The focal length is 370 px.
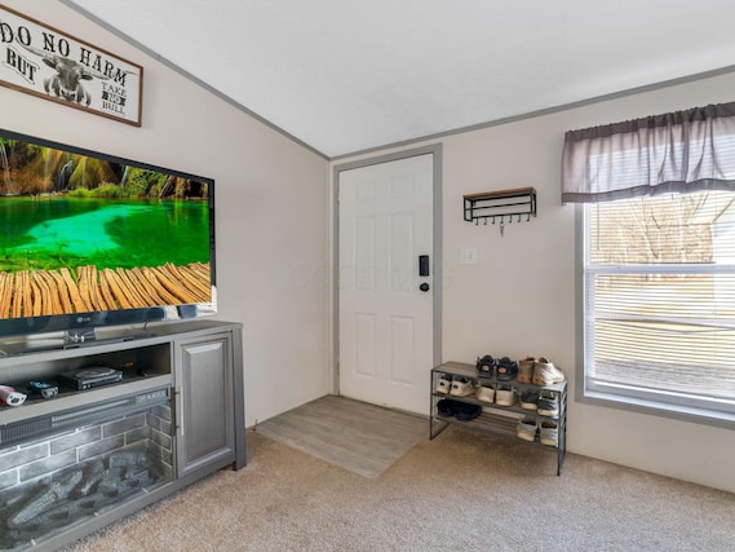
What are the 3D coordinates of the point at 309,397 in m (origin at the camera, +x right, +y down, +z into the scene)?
(-0.51, 1.07, 3.30)

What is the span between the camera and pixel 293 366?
3.14m

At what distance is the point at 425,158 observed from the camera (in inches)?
116

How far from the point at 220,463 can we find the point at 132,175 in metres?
1.64

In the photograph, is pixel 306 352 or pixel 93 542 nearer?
pixel 93 542

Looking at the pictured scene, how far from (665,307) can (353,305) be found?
222 centimetres

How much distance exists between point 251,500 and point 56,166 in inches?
72.6

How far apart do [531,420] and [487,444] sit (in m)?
0.33

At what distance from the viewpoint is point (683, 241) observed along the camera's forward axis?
208 cm

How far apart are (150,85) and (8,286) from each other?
1348mm

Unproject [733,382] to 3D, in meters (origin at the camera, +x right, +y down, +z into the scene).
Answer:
(1.97, 0.57, 2.00)

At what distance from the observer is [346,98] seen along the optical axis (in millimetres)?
2529

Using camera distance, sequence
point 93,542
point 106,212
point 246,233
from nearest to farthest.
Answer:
point 93,542 → point 106,212 → point 246,233

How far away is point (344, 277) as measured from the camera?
3.41 meters

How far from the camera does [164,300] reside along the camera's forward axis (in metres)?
2.10

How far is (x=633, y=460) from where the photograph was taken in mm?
2174

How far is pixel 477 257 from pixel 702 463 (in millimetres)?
1677

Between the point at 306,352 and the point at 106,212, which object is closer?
the point at 106,212

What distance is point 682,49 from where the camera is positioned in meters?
1.82

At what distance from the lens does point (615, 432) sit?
223cm

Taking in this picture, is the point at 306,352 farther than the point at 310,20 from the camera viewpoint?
Yes

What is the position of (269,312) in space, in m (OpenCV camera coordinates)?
(-0.76, 0.28, 2.92)

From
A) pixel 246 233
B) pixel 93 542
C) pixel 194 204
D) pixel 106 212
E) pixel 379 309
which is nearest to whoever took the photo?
pixel 93 542
